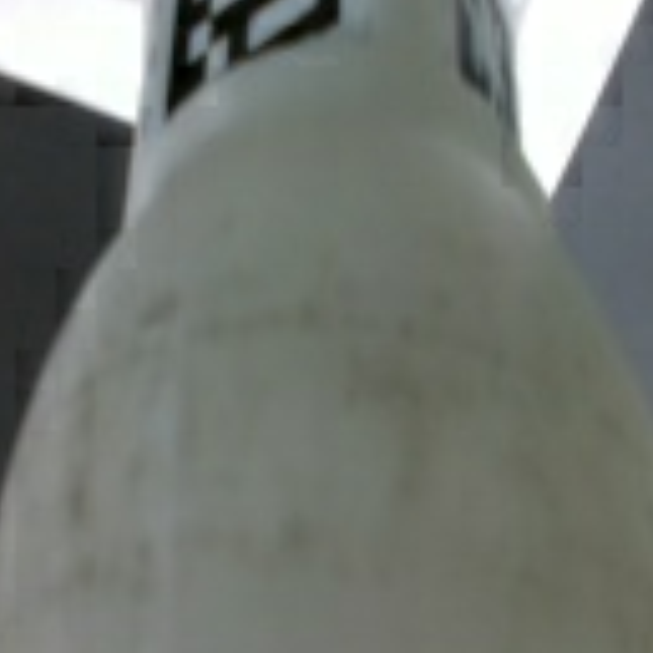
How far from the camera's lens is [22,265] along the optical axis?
24.4cm

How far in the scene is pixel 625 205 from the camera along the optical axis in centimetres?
23.0

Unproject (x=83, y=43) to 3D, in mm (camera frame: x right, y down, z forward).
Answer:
(-52, -34, 167)

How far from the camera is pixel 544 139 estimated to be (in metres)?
0.18

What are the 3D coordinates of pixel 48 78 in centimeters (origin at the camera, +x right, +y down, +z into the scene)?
(-6.1, -3.1, 17.1)

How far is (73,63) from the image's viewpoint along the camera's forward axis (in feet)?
0.55

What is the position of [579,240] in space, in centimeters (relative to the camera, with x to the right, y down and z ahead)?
(7.2, -1.4, 23.6)

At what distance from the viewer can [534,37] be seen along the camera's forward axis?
0.538ft

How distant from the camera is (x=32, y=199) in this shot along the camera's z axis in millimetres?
231

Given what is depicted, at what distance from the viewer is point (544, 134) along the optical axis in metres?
0.18

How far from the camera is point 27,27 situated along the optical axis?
165mm

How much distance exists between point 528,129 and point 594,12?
0.79 inches

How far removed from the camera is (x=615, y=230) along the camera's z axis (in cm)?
23.4
